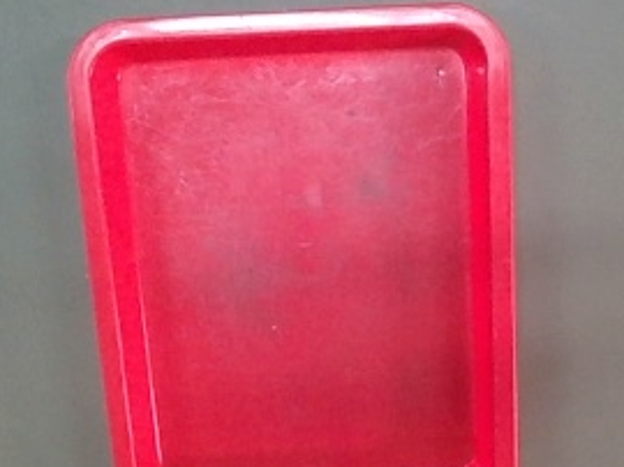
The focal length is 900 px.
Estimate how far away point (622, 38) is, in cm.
56.0
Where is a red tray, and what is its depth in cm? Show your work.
Pixel: (296, 172)
Edge pixels: (93, 281), (511, 260)
Size in the image = √((511 - 93)² + (281 - 260)²) = 419 px
Physical size ≈ 26.3 cm
Distance from the camera = focal length · physical size / size in the image = 900 · 26.3 / 419 = 56.5 cm
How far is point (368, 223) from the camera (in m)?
0.581
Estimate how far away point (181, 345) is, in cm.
59.4
